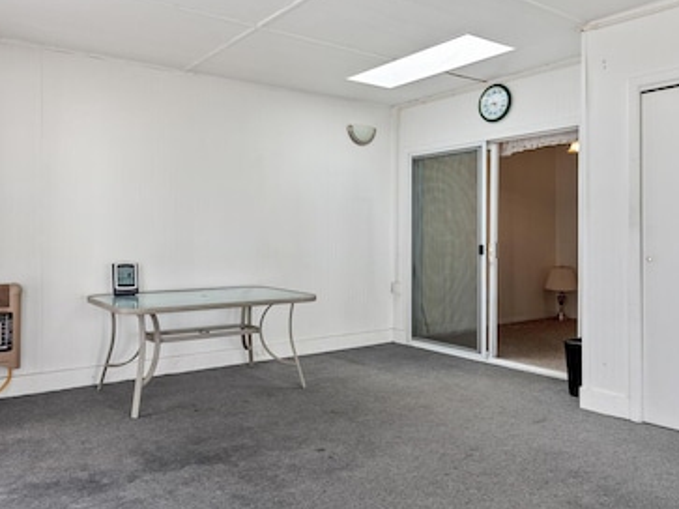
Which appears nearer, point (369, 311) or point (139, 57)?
point (139, 57)

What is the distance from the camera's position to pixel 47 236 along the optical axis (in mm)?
3993

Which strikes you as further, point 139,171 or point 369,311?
point 369,311

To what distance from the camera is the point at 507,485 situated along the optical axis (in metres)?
2.71

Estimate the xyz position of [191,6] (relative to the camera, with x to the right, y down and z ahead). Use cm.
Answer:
(-93, -153, 346)

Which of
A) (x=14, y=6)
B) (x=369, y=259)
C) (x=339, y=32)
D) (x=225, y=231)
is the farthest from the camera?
(x=369, y=259)

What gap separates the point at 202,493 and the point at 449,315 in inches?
153

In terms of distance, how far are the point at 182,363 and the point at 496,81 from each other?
12.4ft

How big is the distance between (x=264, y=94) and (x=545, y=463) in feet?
12.8

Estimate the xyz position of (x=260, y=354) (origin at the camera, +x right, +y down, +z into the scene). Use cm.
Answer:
(-76, 95, 521)

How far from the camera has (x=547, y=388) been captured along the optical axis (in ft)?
15.0

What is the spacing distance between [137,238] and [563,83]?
3721 millimetres

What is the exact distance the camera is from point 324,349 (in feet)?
18.8

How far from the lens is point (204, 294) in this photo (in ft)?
14.3

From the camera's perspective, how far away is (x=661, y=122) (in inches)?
149

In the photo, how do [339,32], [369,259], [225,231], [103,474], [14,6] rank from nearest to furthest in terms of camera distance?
[103,474] → [14,6] → [339,32] → [225,231] → [369,259]

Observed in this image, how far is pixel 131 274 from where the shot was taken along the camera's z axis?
171 inches

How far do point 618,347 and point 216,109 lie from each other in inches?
143

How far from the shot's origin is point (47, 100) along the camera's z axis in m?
4.01

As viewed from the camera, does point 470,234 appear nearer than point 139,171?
No

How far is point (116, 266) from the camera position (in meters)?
4.27

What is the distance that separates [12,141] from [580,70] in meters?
4.16

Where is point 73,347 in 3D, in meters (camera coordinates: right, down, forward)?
(-2.07, 0.72, 4.10)
